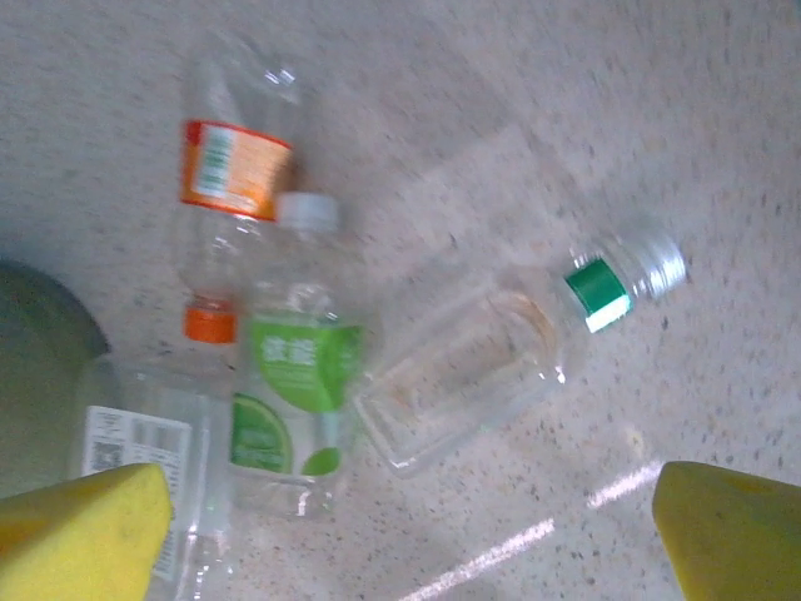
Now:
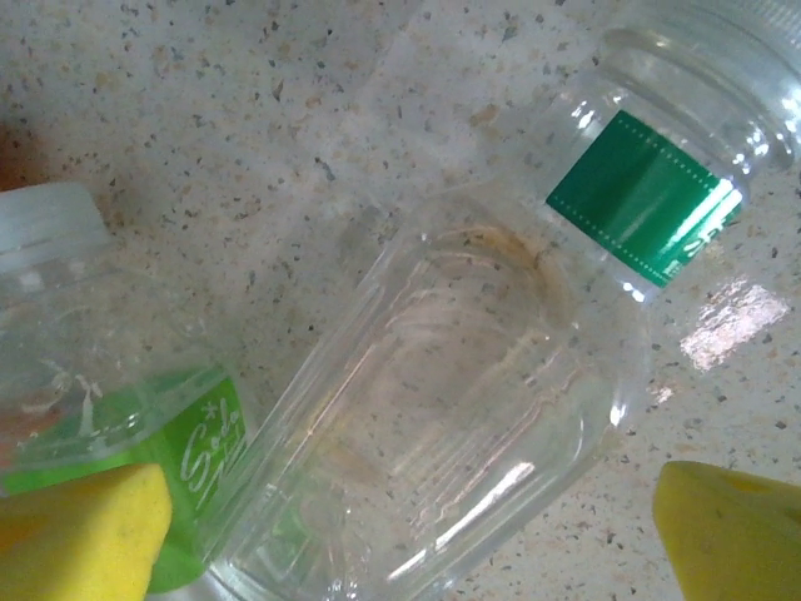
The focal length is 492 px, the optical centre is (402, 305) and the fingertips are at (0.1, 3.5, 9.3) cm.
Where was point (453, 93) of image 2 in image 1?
[527, 231]
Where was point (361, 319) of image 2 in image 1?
[441, 322]
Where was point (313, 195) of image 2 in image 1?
[441, 250]
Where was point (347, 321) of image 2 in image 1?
[434, 321]
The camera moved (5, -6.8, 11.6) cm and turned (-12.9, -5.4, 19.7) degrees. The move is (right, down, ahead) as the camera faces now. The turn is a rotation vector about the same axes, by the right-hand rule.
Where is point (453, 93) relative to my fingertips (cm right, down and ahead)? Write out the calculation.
In image 1: (527, 231)
Lens distortion: small
Corrected for the turn = (527, 231) rotated by (12.9, 5.4, -19.7) degrees = (532, 59)
Disparity in x = 532 - 453 = 79 px
Pixels from centre = 532 - 402 = 130 px
Depth = (focal length * move right - pixels from centre * move ahead) / disparity = (492 * 5 - 130 * 11.6) / 79 = (2460 - 1508) / 79 = 952 / 79 = 12.1 cm
Right of the camera = (x - centre x) * depth / focal length = (453 - 402) * 12.1 / 492 = 1.3 cm
Down from the camera = (y - centre y) * depth / focal length = (93 - 305) * 12.1 / 492 = -5.2 cm
Offset = (right, down, depth) - fingertips = (1.3, -5.2, 12.1) - (0.1, 3.5, 9.3) = (1.2, -8.7, 2.8) cm
Would closing now pinch that exact spot? no
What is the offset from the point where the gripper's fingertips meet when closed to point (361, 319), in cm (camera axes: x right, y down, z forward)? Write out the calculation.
In image 1: (441, 322)
Lens distortion: small
Corrected for the turn = (441, 322) rotated by (12.9, 5.4, -19.7) degrees = (473, 189)
Disparity in y = 189 - 319 = -130 px
Pixels from centre = 189 - 305 = -116 px
Depth = (focal length * move down - pixels from centre * move ahead) / disparity = (492 * (-6.8) - (-116) * 11.6) / (-130) = (-3345.6 - (-1345.6)) / (-130) = -2000 / (-130) = 15.4 cm
Right of the camera = (x - centre x) * depth / focal length = (361 - 402) * 15.4 / 492 = -1.3 cm
Down from the camera = (y - centre y) * depth / focal length = (319 - 305) * 15.4 / 492 = 0.4 cm
Offset = (right, down, depth) - fingertips = (-1.3, 0.4, 15.4) - (0.1, 3.5, 9.3) = (-1.4, -3.1, 6.1) cm
Would closing now pinch that exact spot? no
